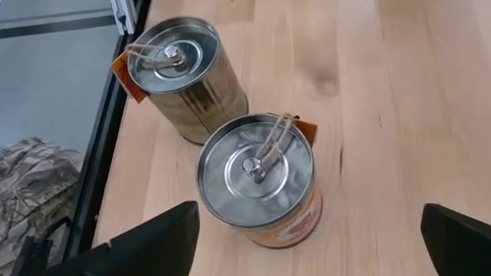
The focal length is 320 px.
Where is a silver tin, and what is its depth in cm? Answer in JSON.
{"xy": [190, 85], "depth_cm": 23.4}
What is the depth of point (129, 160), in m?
0.325
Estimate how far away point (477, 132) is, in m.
0.276
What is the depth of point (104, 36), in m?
1.439
